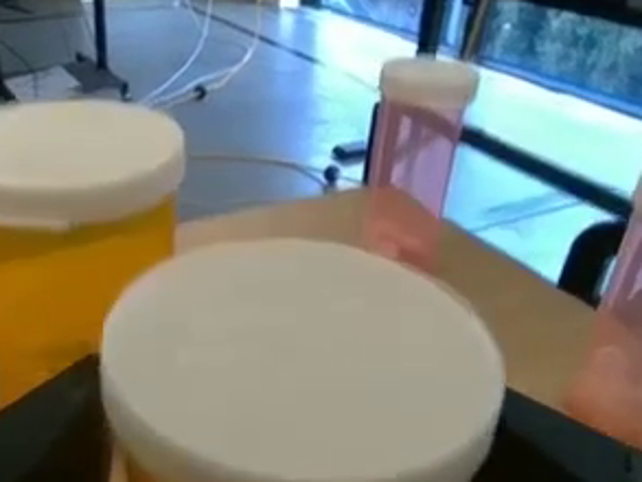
Let me know the depth of the orange bottle near (299, 450). Tell me briefly.
=> Roughly 0.07 m from the viewpoint.
Could you estimate how far the surface at (270, 259) is from the camera? Tell me briefly.
=> Around 0.09 m.
Estimate depth: the surface at (145, 185). Tell me briefly.
=> Somewhere near 0.13 m.
Which is farther from the spot the photo was taken from, the surface at (551, 141) or the surface at (520, 42)? Tell me briefly.
=> It's the surface at (520, 42).
